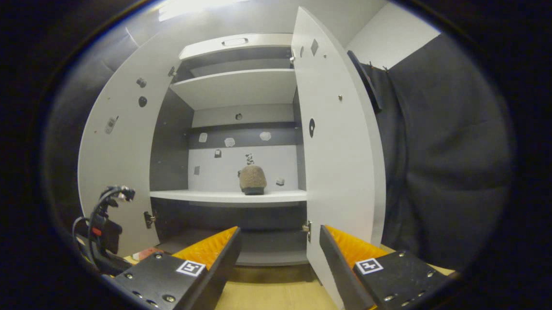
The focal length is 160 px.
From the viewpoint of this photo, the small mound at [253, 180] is 40.4 centimeters away.
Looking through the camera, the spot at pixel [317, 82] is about 24.0 centimeters away.
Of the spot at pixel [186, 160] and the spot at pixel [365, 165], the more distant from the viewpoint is the spot at pixel [186, 160].
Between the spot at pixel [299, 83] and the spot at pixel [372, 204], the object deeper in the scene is the spot at pixel [299, 83].
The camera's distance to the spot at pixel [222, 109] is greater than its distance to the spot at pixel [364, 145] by 56.8 centimeters.
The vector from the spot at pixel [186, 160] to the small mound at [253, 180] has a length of 41.9 centimeters.
